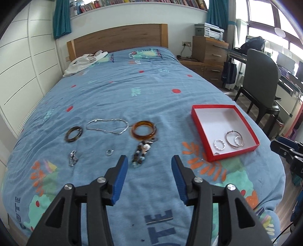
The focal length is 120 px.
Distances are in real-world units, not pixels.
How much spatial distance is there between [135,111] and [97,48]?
1603 mm

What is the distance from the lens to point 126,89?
586 mm

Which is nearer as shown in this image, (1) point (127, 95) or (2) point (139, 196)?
(2) point (139, 196)

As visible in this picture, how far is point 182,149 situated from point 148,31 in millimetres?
1767

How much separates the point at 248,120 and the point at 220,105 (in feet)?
0.569

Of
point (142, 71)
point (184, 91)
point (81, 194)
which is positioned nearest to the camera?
point (81, 194)

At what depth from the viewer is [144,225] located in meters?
0.179

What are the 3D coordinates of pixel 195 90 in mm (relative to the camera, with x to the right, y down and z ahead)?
(242, -200, 566)

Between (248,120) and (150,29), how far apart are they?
172.0 cm

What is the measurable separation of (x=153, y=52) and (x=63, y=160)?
4.496ft

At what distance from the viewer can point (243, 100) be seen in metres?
1.440

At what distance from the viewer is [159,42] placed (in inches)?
55.79

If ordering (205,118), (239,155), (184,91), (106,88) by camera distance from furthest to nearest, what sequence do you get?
(106,88), (184,91), (205,118), (239,155)

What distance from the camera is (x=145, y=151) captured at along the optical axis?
0.305m

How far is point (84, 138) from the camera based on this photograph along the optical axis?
34.5 cm

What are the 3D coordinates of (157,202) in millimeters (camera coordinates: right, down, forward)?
(17, 164, 216)

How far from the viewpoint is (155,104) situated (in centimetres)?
46.4

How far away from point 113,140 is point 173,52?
185.7 cm

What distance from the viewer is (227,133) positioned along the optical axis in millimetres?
335

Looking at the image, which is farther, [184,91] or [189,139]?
[184,91]

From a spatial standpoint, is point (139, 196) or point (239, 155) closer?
point (139, 196)

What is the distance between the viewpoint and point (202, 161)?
10.91 inches

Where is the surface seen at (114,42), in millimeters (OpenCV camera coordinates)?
(-517, -1241, 1322)
